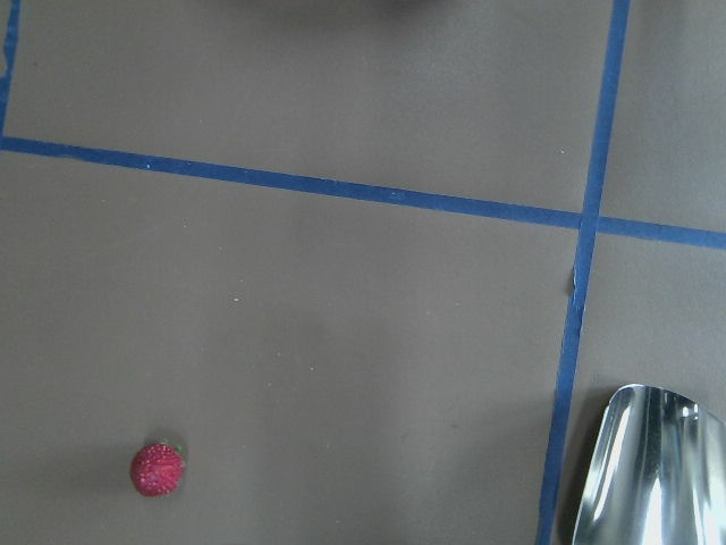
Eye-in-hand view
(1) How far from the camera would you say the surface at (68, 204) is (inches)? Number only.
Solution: 13.9
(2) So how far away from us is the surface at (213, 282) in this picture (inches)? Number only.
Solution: 13.5
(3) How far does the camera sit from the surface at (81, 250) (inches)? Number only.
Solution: 13.8
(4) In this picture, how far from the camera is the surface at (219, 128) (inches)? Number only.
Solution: 13.6
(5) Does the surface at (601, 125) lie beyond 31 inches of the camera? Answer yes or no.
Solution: no
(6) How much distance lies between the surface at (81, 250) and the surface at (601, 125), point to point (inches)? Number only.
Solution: 13.6
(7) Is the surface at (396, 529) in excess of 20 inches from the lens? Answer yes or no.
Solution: no
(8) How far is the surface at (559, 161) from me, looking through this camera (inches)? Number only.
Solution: 12.8
